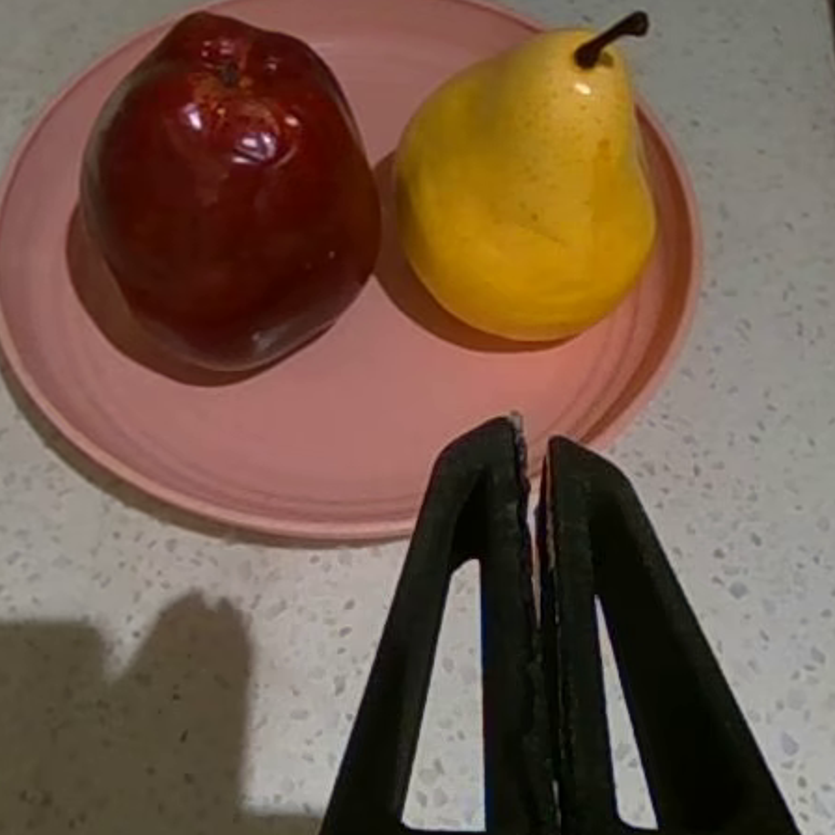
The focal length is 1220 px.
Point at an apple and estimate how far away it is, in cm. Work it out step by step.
Location: (228, 189)
Opposite edges: (149, 52), (315, 338)
Size in pixels = √((315 - 149)² + (338 - 52)²) = 331 px
Real size ≈ 7.8 cm
Depth = focal length · real size / size in pixels = 1220 · 7.8 / 331 = 28.7 cm
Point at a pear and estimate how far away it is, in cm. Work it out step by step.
Location: (526, 185)
Opposite edges: (496, 54), (547, 341)
Size in pixels = √((547 - 496)² + (341 - 54)²) = 291 px
Real size ≈ 7.4 cm
Depth = focal length · real size / size in pixels = 1220 · 7.4 / 291 = 31.0 cm
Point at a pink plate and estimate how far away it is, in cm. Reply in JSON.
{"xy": [323, 450], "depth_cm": 32.5}
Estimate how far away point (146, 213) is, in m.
0.280
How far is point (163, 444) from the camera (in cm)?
32.3
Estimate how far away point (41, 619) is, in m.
0.303
